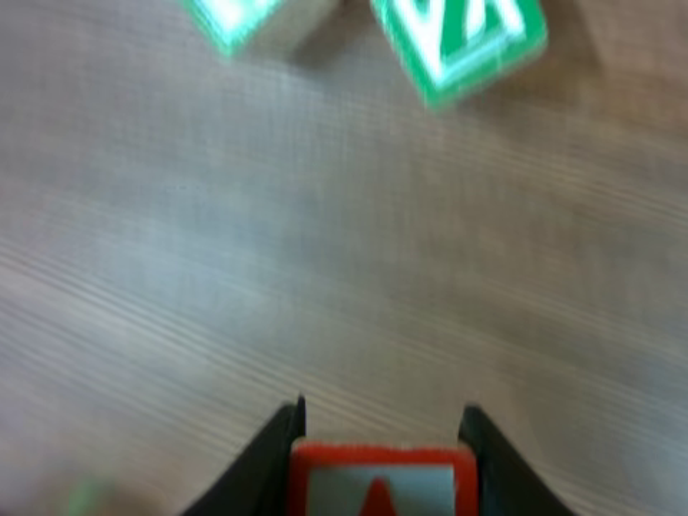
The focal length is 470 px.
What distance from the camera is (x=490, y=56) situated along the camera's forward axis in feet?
0.325

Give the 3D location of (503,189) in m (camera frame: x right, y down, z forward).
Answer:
(0.048, -0.021, 0.137)

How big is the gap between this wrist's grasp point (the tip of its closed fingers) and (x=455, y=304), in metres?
0.070

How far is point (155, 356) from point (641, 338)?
0.636 ft

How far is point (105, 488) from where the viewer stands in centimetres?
26.9

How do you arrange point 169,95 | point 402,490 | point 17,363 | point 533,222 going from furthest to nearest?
point 17,363
point 169,95
point 533,222
point 402,490

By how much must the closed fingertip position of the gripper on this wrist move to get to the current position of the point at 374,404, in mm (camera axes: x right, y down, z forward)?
(4, 23, 88)

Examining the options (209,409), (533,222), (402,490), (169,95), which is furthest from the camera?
(209,409)

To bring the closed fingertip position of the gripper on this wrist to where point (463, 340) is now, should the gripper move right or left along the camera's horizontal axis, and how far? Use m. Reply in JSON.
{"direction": "right", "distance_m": 0.033}

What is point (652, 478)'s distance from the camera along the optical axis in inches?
6.00

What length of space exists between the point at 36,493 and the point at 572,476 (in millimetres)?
305

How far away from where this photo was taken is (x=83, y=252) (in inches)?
8.14

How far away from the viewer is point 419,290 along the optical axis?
0.158m

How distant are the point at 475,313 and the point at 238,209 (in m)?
0.091

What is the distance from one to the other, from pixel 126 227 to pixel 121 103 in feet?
0.157

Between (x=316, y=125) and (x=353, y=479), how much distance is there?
110 millimetres

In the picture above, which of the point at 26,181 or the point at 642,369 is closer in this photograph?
the point at 642,369

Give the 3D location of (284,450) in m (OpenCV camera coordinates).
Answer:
(-0.009, 0.030, 0.074)

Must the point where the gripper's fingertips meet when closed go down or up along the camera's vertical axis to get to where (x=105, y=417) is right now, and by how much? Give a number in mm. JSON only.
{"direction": "down", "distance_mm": 46}

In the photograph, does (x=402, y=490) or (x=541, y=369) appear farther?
(x=541, y=369)

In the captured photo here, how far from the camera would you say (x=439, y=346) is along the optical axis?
163 millimetres

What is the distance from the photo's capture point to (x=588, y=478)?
0.530 ft

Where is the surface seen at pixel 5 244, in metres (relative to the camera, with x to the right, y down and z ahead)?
(-0.152, -0.006, 0.222)

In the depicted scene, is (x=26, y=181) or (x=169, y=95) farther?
(x=26, y=181)

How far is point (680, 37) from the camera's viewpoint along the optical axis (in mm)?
109

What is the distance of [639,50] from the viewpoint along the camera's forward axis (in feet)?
0.369

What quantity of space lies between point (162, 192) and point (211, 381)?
84 mm
